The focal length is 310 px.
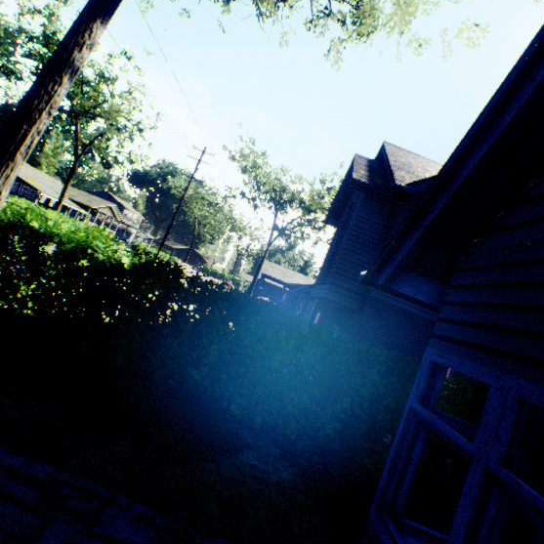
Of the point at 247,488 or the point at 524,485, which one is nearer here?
the point at 524,485

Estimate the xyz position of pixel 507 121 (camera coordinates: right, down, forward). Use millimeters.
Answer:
(1596, -1022, 2038)

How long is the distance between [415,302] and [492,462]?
1.92 m

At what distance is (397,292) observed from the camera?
3539 mm

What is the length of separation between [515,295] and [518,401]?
0.71 meters

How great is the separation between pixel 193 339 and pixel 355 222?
650 cm

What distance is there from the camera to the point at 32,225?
19.5 feet

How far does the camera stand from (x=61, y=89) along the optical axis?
20.3 feet

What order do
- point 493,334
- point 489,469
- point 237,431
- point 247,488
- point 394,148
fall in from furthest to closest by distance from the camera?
1. point 394,148
2. point 237,431
3. point 247,488
4. point 493,334
5. point 489,469

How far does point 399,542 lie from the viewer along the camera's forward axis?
247 cm

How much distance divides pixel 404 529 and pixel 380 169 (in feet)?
36.4

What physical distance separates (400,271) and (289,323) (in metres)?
3.15

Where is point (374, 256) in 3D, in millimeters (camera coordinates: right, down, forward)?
(3303, -517, 9948)

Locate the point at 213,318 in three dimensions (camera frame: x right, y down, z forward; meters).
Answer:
(-1.08, 0.86, 5.87)

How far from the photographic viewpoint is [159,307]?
21.1 ft

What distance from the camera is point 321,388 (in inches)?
223

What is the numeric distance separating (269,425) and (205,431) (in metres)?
1.79

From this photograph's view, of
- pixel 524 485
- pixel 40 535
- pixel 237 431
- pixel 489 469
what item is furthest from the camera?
pixel 237 431

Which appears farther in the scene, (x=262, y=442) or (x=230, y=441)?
(x=262, y=442)

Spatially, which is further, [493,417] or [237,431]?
[237,431]

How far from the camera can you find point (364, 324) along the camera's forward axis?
928cm

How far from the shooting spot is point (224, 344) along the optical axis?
5784mm

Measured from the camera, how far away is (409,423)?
9.47 feet
